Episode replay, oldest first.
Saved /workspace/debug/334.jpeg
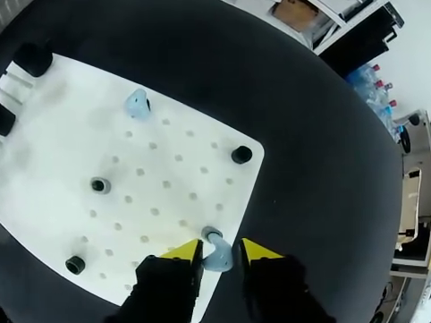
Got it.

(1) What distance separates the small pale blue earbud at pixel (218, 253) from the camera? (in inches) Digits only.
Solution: 3.6
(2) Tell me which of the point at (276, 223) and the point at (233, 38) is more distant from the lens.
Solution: point at (233, 38)
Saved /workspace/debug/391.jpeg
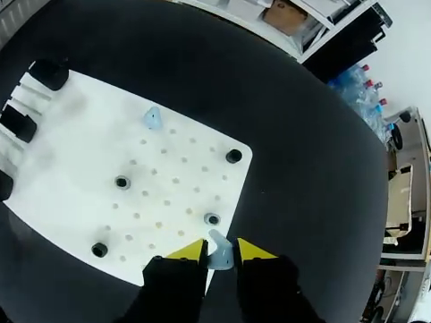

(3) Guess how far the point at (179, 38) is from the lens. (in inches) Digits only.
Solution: 7.9
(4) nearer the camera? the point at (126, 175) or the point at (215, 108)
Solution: point at (126, 175)
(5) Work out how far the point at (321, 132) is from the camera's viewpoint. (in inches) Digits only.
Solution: 9.5
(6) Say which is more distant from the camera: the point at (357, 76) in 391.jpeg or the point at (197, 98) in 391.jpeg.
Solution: point at (357, 76) in 391.jpeg
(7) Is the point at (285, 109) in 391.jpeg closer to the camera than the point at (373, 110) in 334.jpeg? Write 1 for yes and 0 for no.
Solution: 1
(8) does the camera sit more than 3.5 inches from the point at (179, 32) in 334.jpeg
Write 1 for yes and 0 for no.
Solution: 1
